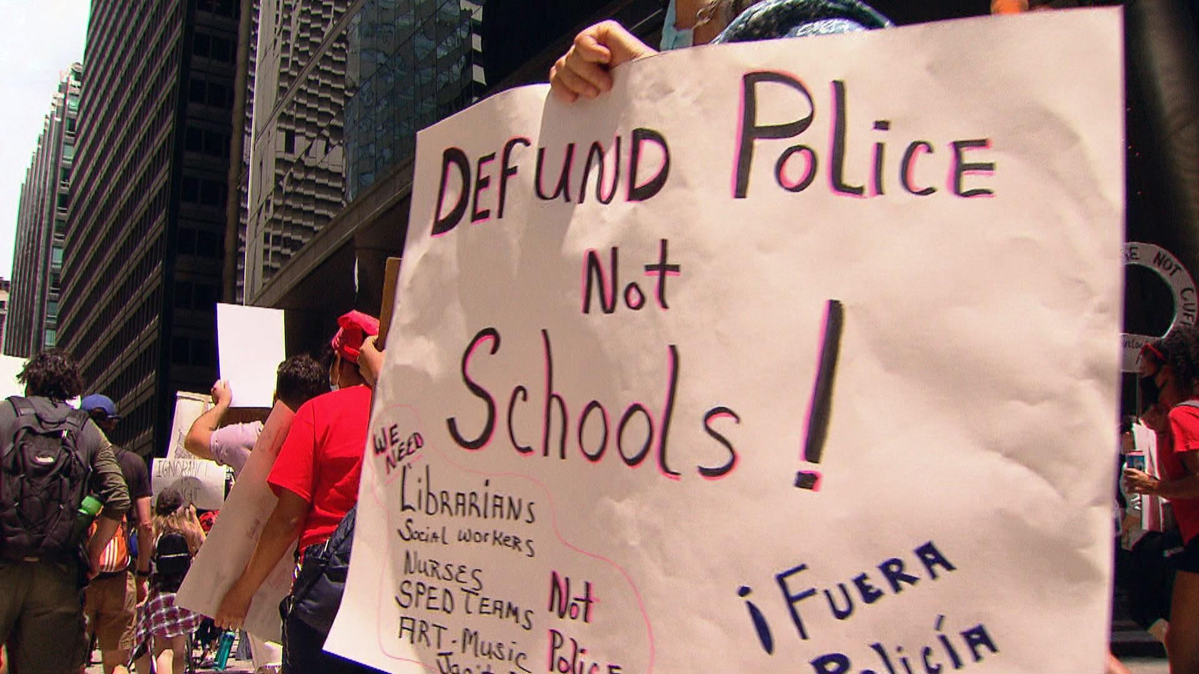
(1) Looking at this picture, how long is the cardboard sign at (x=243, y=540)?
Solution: 2 feet
